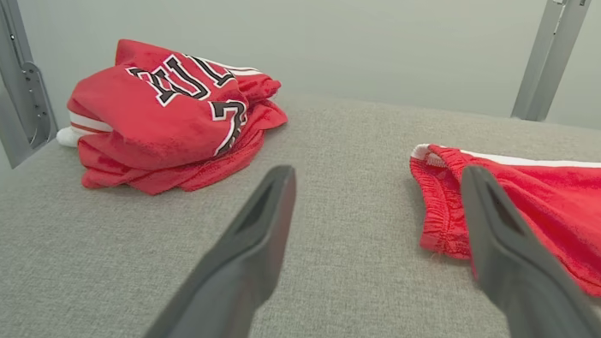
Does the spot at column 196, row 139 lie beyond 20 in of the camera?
no
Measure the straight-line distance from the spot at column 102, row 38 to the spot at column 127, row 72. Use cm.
around 58.0 cm
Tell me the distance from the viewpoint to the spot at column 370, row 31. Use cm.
around 75.9 cm
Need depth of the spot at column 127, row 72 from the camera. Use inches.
around 14.0 in
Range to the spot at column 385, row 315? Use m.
around 0.253 m
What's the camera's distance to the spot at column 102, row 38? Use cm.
around 85.4 cm
